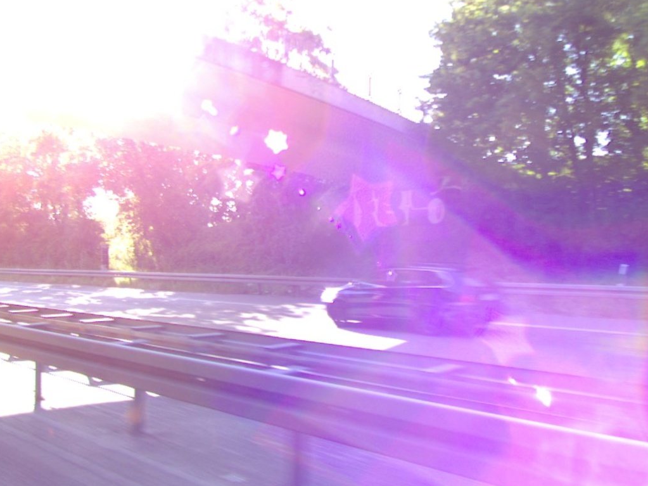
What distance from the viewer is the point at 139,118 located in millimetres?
15949

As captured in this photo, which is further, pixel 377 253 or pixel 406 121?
pixel 377 253

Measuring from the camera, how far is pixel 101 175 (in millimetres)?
35276

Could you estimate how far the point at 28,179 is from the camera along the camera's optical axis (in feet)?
137

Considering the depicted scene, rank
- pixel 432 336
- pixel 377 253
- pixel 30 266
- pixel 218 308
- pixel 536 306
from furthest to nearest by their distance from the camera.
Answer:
1. pixel 30 266
2. pixel 377 253
3. pixel 218 308
4. pixel 432 336
5. pixel 536 306

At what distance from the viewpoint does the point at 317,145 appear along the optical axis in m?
20.3

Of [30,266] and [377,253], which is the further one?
[30,266]

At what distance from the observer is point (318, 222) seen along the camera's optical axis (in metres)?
28.6

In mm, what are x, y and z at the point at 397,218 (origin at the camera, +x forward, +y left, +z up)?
(31115, -3667, 1171)

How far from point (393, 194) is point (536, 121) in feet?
40.6

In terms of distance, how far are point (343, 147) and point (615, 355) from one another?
515 inches

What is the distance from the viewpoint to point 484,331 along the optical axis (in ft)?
39.6

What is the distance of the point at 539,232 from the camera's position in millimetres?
21209

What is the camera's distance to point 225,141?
62.3ft

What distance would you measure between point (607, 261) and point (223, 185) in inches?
927

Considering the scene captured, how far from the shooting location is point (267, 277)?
24.8 m

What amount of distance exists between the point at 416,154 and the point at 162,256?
774 inches

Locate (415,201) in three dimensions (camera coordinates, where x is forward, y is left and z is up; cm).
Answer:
(3044, -445, 197)

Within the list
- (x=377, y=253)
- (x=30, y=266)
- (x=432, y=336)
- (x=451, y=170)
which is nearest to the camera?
(x=432, y=336)

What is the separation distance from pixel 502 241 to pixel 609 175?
13.8 feet

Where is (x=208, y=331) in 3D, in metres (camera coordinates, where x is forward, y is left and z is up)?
(14.54, 2.60, -1.94)

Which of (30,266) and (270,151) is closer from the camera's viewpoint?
(270,151)

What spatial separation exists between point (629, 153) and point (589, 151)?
1.59 meters
